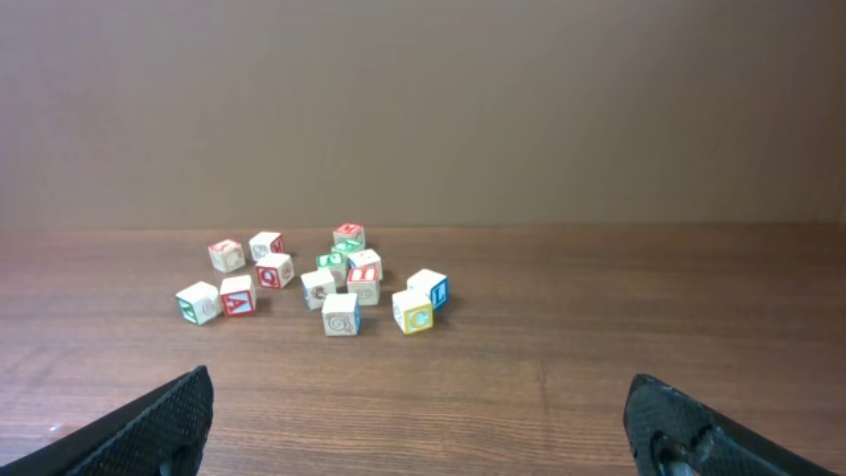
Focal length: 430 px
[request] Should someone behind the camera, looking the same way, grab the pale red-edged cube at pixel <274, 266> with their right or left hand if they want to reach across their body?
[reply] right
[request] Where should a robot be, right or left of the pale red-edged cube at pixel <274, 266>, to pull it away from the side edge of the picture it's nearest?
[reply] right
